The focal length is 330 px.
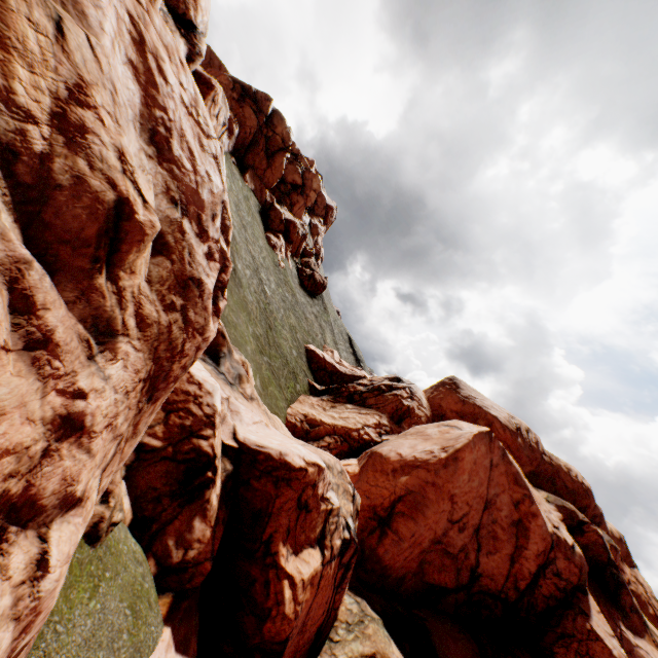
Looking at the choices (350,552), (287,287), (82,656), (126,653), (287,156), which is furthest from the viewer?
(287,156)

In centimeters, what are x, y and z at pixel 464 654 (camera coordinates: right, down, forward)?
(699, 1683, 1702)

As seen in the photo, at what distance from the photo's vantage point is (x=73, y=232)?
8.27 ft

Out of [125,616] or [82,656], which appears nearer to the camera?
[82,656]

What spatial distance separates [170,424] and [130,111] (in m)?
6.91

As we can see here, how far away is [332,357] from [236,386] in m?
36.5

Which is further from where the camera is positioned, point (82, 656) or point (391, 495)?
point (391, 495)

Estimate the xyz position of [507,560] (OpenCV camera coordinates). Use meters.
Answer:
(12.50, 16.25, 23.06)

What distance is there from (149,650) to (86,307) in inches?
261

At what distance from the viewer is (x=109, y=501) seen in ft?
18.1

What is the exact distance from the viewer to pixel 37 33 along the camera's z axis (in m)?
2.16

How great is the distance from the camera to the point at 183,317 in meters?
3.96

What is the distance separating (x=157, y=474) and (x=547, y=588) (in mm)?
29317

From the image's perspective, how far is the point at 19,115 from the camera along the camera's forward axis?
2055 millimetres

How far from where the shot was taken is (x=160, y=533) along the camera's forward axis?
720 cm

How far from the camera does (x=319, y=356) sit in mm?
45656

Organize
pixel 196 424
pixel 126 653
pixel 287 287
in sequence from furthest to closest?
pixel 287 287
pixel 196 424
pixel 126 653

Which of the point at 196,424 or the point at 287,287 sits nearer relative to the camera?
the point at 196,424

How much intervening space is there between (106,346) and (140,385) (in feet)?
2.20

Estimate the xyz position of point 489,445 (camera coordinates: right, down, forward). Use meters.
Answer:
(11.11, 8.06, 22.72)

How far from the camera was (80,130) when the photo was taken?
2.43m

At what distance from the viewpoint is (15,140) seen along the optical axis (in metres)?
2.06

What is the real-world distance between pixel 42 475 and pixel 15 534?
41 cm
